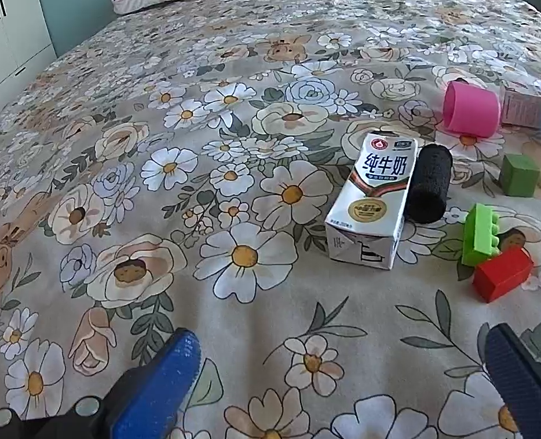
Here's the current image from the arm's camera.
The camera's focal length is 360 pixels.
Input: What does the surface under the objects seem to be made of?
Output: It seems to be made of soft fabric.
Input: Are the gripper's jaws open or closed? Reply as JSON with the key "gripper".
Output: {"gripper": "open"}
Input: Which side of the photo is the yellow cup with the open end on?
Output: The cup-like object is pink rather than yellow, and it is on the right side.
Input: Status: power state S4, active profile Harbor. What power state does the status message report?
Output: Power state S4.
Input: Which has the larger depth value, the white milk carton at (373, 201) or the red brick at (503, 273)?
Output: The white milk carton
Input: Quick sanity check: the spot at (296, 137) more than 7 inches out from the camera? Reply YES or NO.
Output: YES
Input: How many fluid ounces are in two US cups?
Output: Two US cups contain 16 US fluid ounces.
